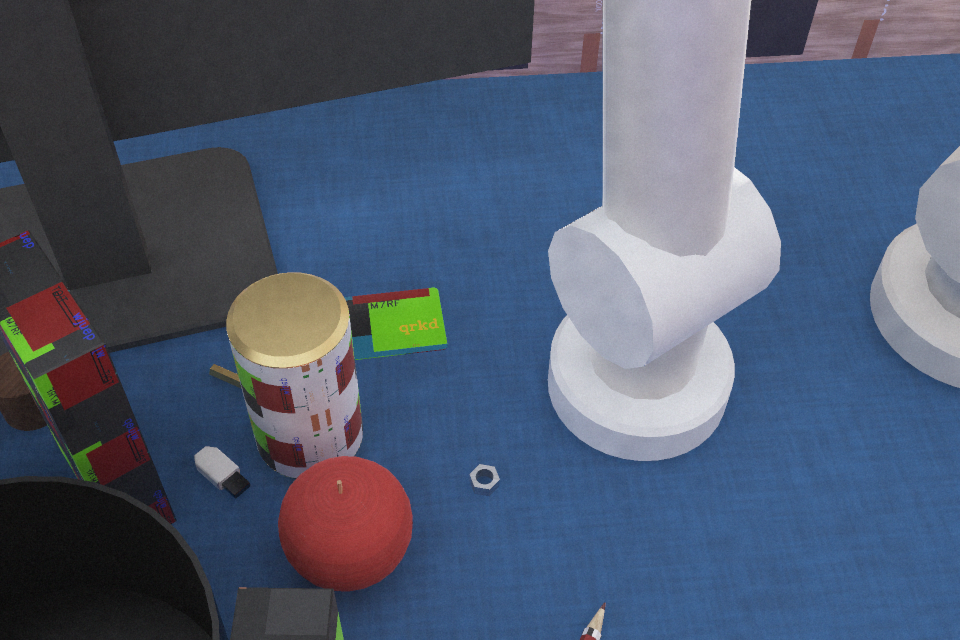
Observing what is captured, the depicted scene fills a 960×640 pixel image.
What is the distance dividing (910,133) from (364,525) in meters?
0.556

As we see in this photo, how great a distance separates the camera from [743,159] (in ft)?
2.837

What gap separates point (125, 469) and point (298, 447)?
0.321ft

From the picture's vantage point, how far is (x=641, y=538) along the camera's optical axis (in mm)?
661

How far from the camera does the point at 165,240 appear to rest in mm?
790

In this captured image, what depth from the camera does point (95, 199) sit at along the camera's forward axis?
0.708m

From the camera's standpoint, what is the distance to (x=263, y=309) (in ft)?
1.997

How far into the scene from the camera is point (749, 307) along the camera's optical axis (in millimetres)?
773

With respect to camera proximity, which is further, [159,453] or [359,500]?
[159,453]

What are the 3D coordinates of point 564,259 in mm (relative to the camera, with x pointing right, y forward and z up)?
(47, 625, 34)

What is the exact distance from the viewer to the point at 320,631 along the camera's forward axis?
433mm

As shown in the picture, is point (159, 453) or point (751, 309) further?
point (751, 309)

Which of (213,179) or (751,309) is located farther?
(213,179)

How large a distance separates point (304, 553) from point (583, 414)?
187mm

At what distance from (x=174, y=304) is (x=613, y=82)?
0.361 m

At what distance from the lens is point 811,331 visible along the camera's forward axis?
760 millimetres

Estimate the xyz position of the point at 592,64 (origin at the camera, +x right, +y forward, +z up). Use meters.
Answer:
(0.116, 1.158, 0.262)
